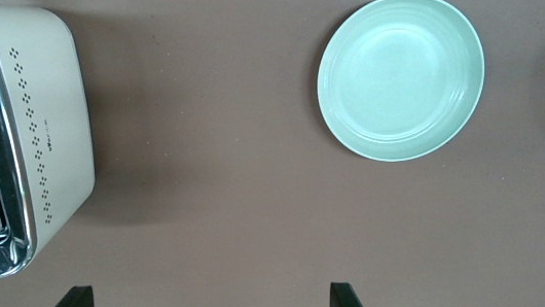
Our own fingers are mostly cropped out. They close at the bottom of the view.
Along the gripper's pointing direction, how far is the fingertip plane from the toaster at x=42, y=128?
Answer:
21.5 centimetres.
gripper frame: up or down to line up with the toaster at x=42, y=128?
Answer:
Up.
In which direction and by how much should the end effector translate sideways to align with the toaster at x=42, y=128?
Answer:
Left: 17.6 centimetres.
